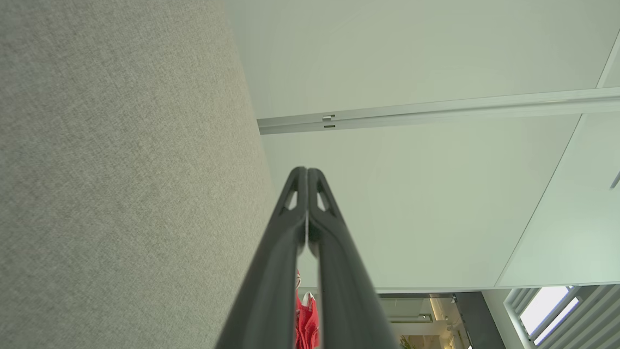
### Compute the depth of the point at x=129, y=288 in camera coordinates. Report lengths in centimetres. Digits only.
15.2

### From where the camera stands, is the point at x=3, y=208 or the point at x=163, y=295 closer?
point at x=3, y=208

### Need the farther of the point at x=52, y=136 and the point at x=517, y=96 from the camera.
point at x=517, y=96

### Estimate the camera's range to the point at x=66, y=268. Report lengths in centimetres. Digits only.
11.7

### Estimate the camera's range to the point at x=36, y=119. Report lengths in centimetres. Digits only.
10.1

